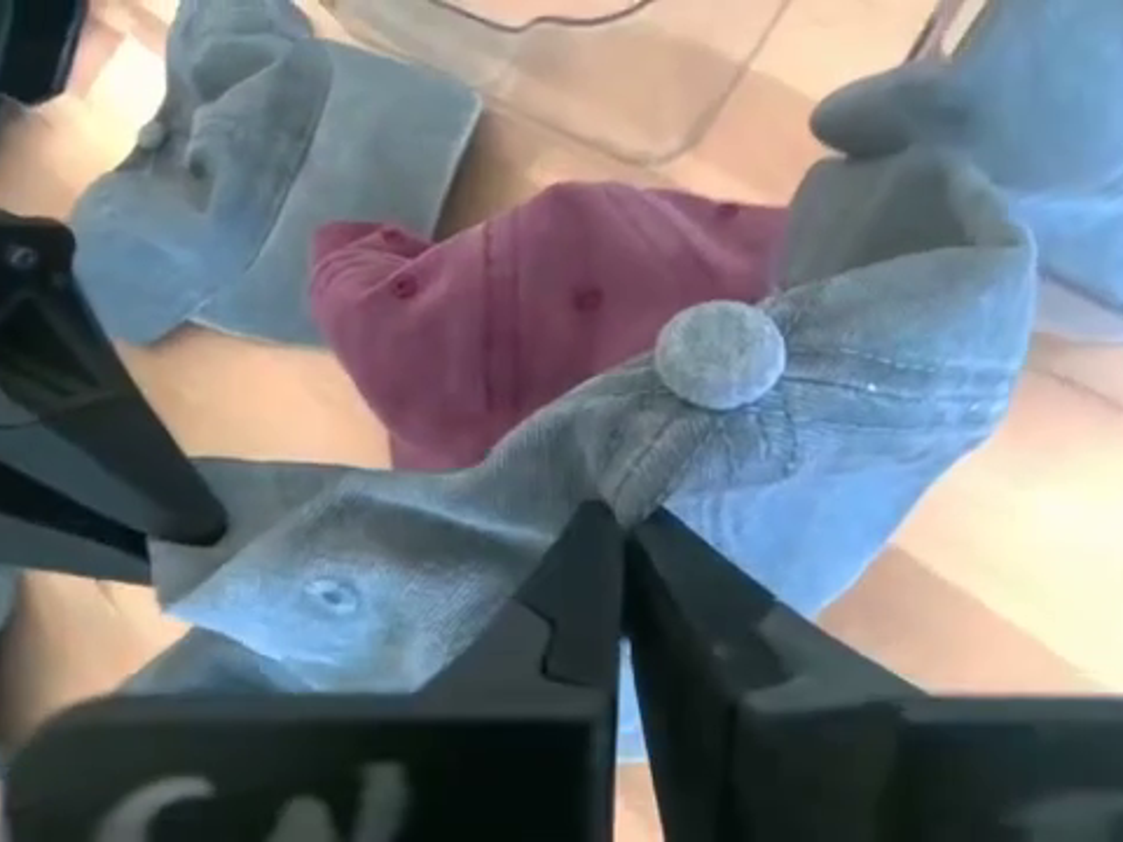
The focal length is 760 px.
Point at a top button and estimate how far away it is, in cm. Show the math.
Location: (719, 352)
Edge pixels: (653, 356), (784, 356)
Apparent size = 784 − 653 = 131 px
Real size ≈ 2.0 cm
Depth = focal length × real size / apparent size = 760 × 2.0 / 131 = 11.6 cm
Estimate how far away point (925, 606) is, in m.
0.269
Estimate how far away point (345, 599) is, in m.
0.130
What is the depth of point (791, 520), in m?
0.126
